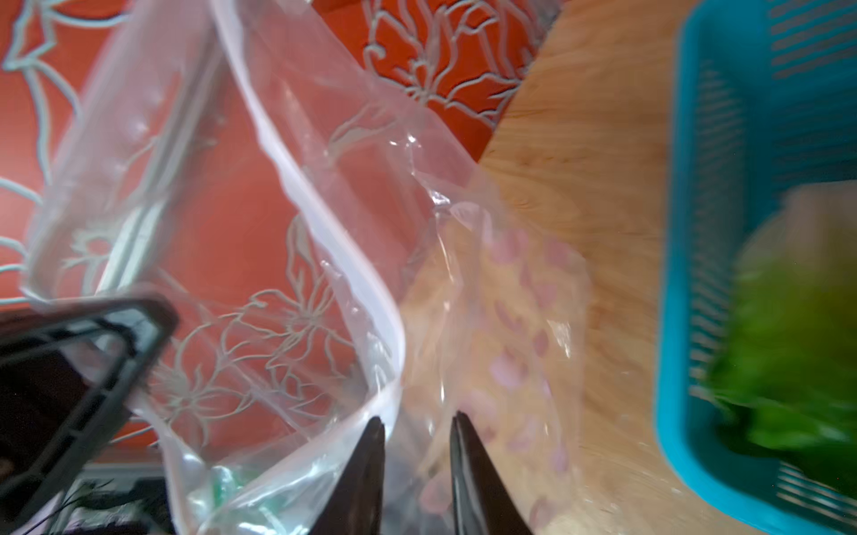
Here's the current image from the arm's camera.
The axial distance from the jaws to the teal basket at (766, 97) is 0.24 m.
The teal basket is positioned to the gripper's right.
Pointing the TCP at the teal basket means moving it in the image up.
